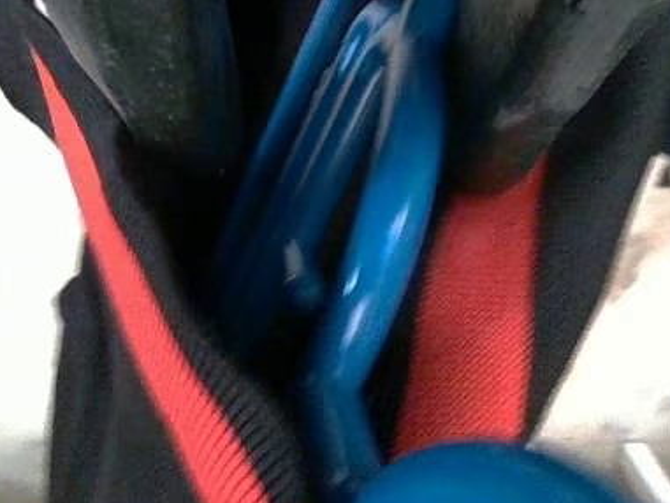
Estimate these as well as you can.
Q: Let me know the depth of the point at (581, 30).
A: around 2.4 in
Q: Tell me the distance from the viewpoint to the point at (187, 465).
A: around 2.8 in
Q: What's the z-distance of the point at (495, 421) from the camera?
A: around 3.1 in
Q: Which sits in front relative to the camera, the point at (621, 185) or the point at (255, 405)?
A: the point at (255, 405)
